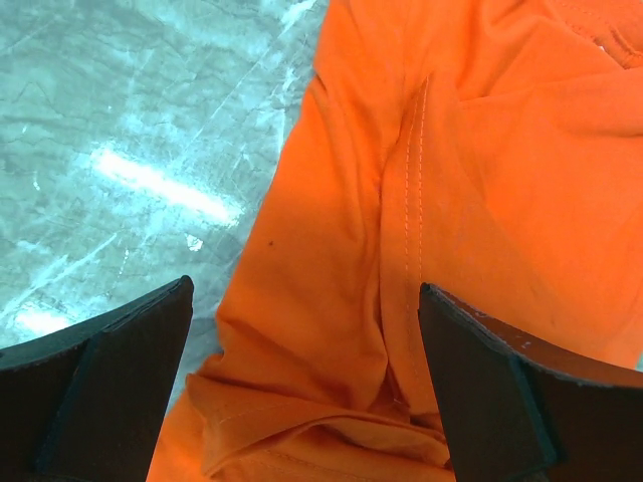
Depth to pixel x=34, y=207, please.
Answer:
Depth: 167 mm.
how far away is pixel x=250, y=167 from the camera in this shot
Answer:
Close to 182 mm.
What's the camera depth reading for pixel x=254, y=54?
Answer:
About 182 mm from the camera.
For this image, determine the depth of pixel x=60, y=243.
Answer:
Roughly 168 mm from the viewpoint.
